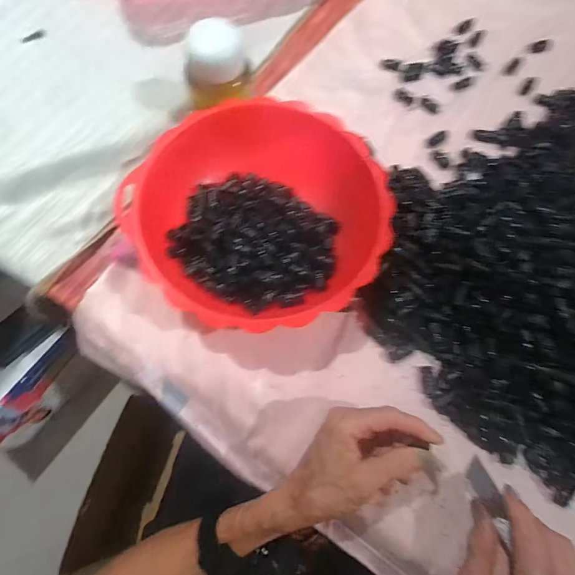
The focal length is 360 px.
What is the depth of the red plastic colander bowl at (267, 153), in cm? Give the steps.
Endpoints: (114, 213), (394, 213)
True size ~ 29.6 cm
Size in the image = 394 - 114 = 280 px
Distance from the camera = focal length * true size / size in the image = 360 * 29.6 / 280 = 38.1 cm
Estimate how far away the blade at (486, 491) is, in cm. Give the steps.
Endpoints: (471, 459), (506, 518)
True size ~ 5.9 cm
Size in the image = sqrt((506 - 471)**2 + (518 - 459)**2) = 69 px
Distance from the camera = focal length * true size / size in the image = 360 * 5.9 / 69 = 30.8 cm
